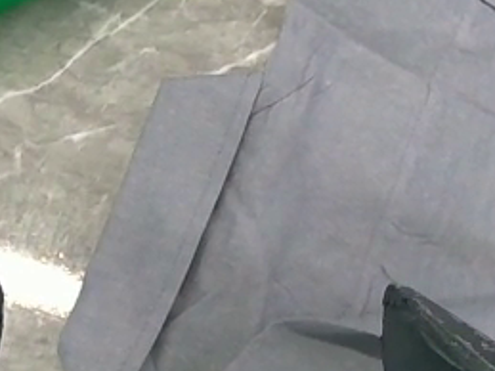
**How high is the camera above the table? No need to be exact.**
0.34 meters.

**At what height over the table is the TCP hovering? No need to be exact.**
0.19 meters.

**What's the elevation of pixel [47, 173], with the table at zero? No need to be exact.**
0.00 meters.

